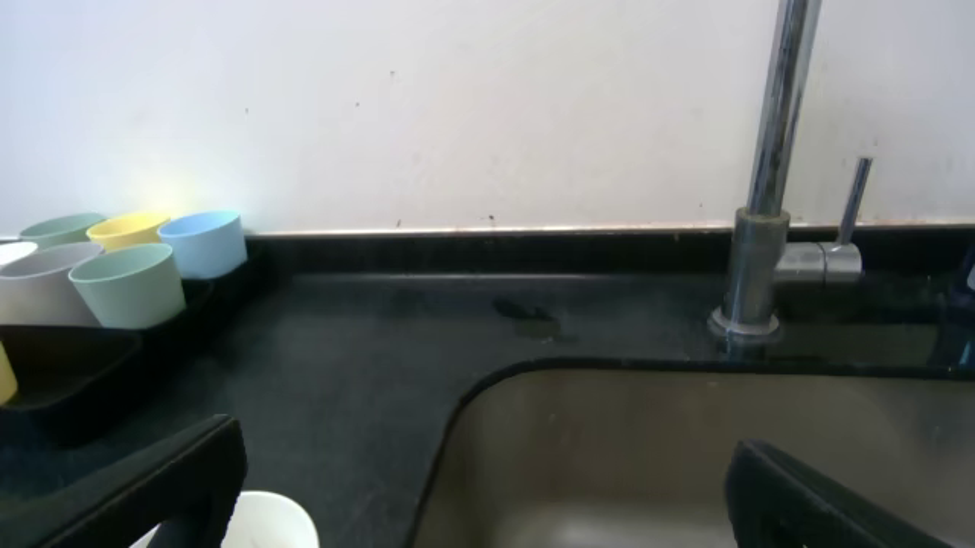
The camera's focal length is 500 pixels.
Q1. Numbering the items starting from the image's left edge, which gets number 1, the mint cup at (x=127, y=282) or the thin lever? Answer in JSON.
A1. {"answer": "the mint cup"}

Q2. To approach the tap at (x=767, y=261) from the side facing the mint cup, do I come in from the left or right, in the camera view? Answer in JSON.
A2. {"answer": "left"}

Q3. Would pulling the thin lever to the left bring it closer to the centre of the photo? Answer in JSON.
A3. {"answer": "yes"}

